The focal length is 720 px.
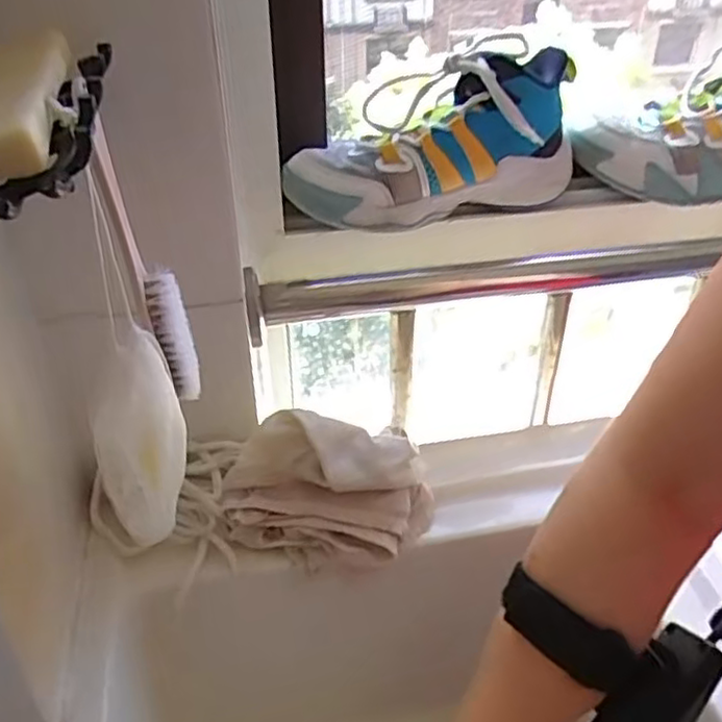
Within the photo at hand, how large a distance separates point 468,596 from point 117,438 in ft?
0.976

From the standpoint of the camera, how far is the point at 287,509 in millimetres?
480

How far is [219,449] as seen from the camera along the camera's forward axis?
0.517 meters

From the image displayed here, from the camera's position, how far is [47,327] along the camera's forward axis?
0.437m

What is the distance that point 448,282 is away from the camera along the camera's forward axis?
0.556 metres

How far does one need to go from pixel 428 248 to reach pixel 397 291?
0.222 ft

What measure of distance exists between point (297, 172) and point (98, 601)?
0.325 m

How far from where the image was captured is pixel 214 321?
46.9 centimetres

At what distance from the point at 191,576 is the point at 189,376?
0.171 m

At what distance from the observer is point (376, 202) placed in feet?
1.767

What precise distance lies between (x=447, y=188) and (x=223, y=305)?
0.211 meters

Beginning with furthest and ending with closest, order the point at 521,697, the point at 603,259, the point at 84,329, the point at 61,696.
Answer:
1. the point at 603,259
2. the point at 84,329
3. the point at 61,696
4. the point at 521,697

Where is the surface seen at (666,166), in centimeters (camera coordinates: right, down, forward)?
(24.6, -15.8, 58.6)

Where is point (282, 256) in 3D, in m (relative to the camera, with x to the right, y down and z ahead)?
(-0.063, -0.084, 0.577)

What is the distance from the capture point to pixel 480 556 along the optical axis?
512 millimetres

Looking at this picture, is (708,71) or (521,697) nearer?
(521,697)

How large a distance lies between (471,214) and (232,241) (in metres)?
0.292

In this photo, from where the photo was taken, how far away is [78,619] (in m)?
0.443

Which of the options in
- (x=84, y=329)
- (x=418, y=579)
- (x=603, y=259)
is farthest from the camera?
(x=603, y=259)

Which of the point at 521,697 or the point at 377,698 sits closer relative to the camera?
the point at 521,697

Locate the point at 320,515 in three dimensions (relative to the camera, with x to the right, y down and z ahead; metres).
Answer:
(-0.027, 0.102, 0.479)

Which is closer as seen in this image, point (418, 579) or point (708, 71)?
point (418, 579)

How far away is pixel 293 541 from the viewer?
478 mm
